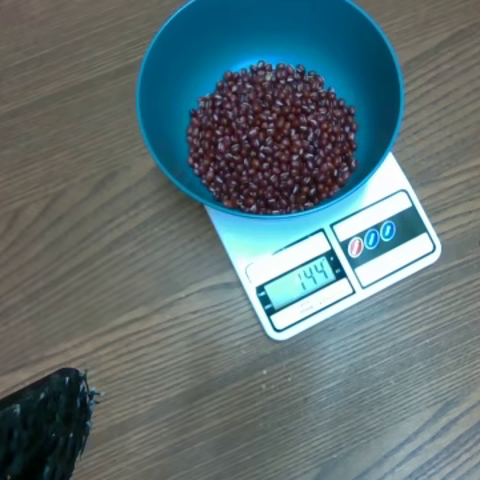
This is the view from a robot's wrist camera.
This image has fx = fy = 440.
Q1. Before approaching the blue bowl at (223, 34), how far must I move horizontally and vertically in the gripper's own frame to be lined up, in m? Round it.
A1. Left 0.06 meters / up 0.07 meters.

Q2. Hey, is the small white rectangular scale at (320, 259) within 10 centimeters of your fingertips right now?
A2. No.

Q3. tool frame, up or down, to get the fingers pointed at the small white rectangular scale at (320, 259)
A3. Down.

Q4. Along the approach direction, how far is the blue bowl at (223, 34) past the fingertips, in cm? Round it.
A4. 28 centimeters.

